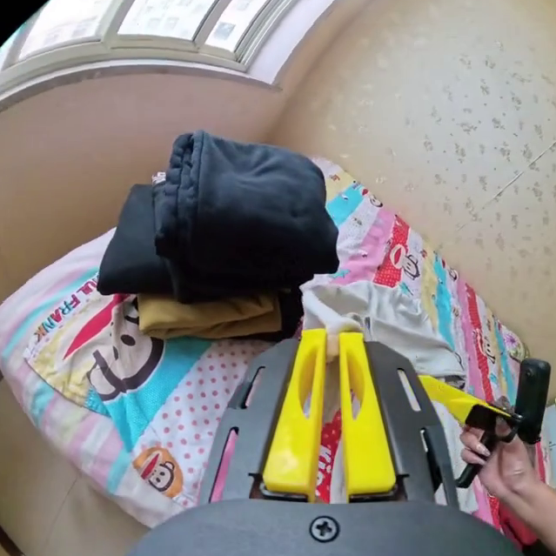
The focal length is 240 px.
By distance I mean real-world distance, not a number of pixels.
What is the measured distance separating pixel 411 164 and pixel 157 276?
66.10 inches

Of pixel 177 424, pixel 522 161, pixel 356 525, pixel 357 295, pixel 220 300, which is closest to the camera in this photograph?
pixel 356 525

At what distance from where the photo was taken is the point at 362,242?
1.092 metres

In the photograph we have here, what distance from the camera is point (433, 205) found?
4.814 ft

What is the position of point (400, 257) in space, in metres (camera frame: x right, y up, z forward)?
(0.631, 0.133, 1.190)

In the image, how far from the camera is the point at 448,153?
1.275 meters

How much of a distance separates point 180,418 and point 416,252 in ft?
4.768

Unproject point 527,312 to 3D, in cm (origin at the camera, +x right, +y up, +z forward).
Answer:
(201.6, -15.1, 130.0)

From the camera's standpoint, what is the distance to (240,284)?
408 mm

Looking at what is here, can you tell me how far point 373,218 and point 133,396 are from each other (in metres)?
1.380

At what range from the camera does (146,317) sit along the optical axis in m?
0.394

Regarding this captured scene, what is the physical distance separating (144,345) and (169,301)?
9.9cm

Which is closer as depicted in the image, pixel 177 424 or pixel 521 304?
pixel 177 424

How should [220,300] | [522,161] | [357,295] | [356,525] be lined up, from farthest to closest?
[522,161]
[357,295]
[220,300]
[356,525]

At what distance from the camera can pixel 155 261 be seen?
0.399 meters

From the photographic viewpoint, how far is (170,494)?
10.12 inches

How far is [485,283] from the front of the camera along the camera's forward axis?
145.2 centimetres

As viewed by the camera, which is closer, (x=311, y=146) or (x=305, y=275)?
(x=305, y=275)

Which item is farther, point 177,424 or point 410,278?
point 410,278

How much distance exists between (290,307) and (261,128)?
5.447ft

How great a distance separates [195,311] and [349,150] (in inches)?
65.02

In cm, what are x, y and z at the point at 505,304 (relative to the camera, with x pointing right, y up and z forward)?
(180.7, -10.7, 139.9)

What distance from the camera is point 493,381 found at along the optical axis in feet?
2.866
